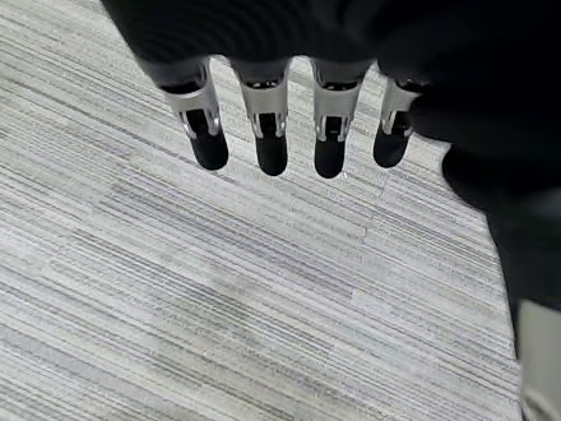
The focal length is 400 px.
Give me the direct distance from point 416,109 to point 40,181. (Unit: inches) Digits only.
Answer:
30.5
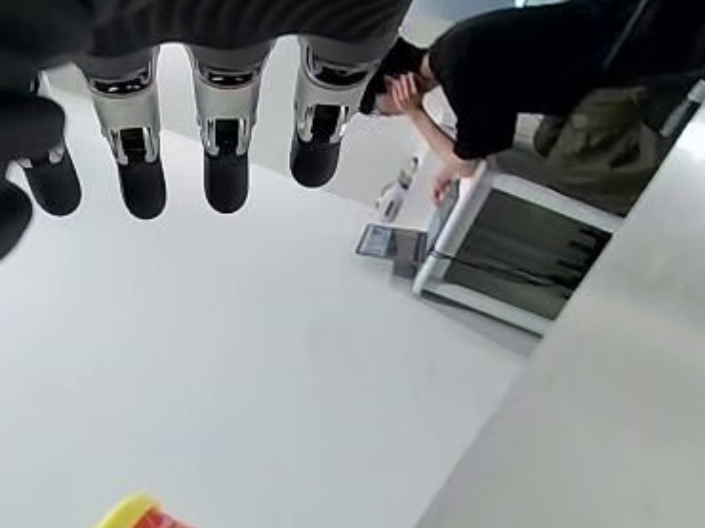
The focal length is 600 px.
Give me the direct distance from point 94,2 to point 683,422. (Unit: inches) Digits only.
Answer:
10.1
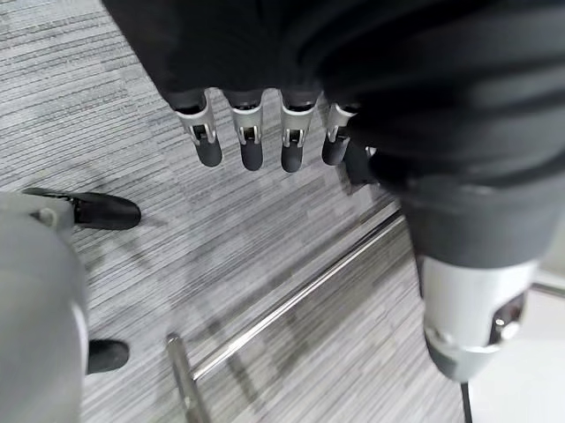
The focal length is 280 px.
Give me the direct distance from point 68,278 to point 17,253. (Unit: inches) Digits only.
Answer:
1.1
